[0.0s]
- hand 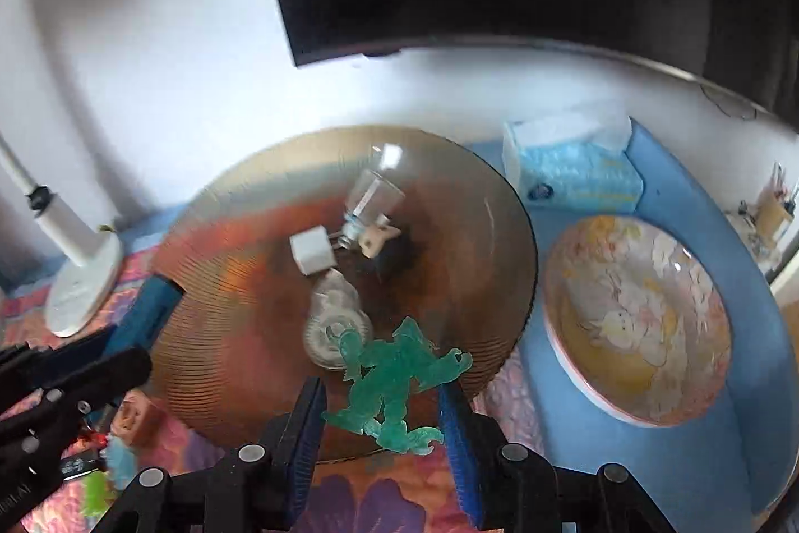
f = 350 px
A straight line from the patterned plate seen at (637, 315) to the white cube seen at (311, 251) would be 27.5 centimeters long.
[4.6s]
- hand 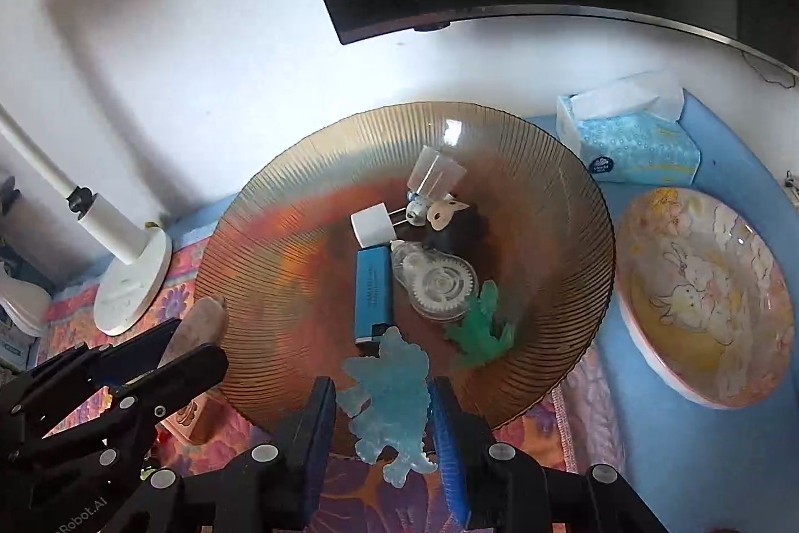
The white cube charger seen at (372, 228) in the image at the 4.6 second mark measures 3.0 centimeters across.
